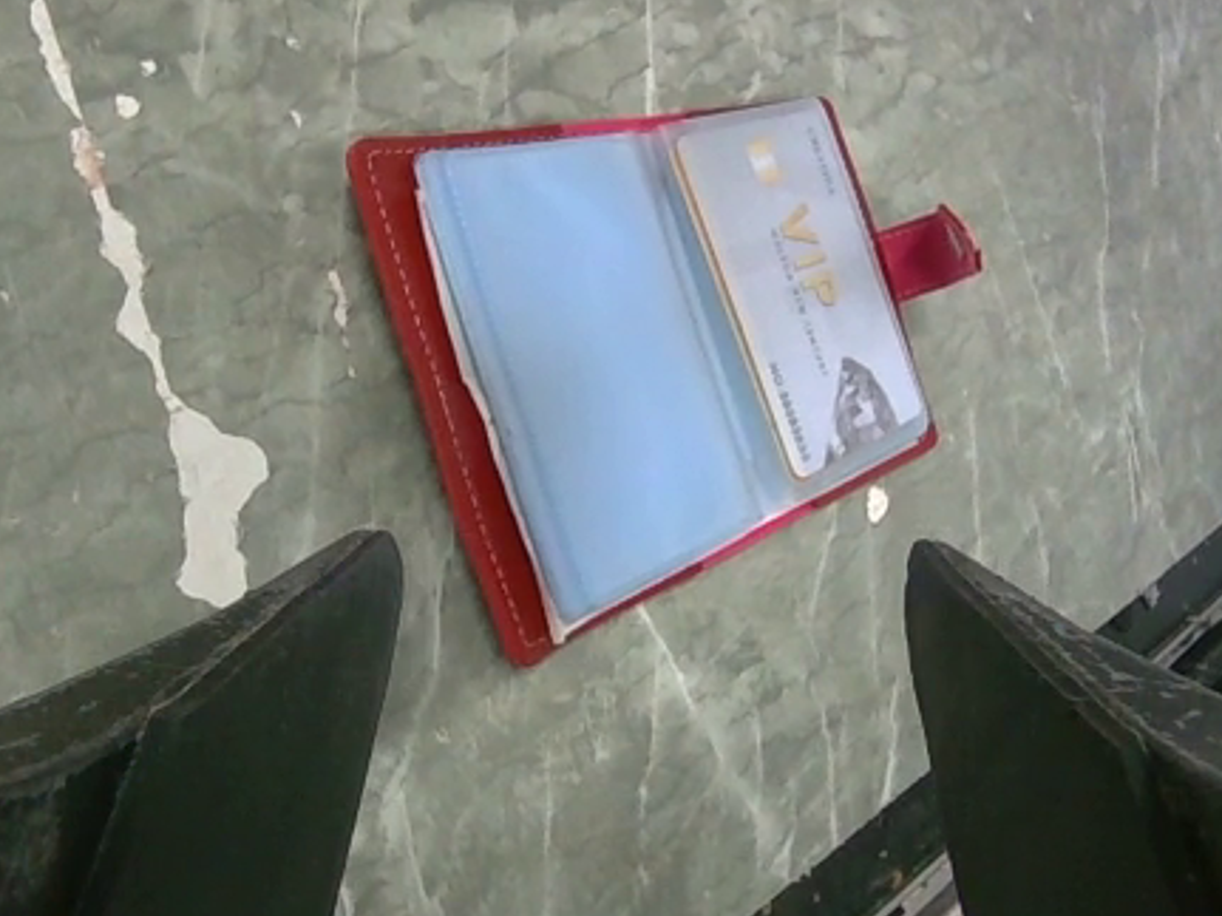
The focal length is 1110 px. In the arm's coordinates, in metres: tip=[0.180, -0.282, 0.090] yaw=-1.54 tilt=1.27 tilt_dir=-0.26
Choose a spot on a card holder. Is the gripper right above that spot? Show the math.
Card holder: pixel (611, 372)
Where the gripper would land: (393, 622)
Offset right in the picture ~ 0.039 m
Offset up in the picture ~ 0.055 m
Picture right, in the arm's axes = (cos(yaw), sin(yaw)) = (cos(-1.54), sin(-1.54)) = (0.031, -1.000)
Picture up, in the arm's axes = (-sin(yaw), cos(yaw)) = (1.000, 0.031)
Move = offset right * picture right + offset up * picture up = 0.039 * (0.031, -1.000) + 0.055 * (1.000, 0.031) = (0.056, -0.037) m
Target = tip + move = (0.180, -0.282) + (0.056, -0.037) = (0.236, -0.319) m
Length of the move = sqrt(0.056**2 + (-0.037)**2) = 0.067 m
Lined up (within 0.02 m)? 0.067 >= 0.02, so no
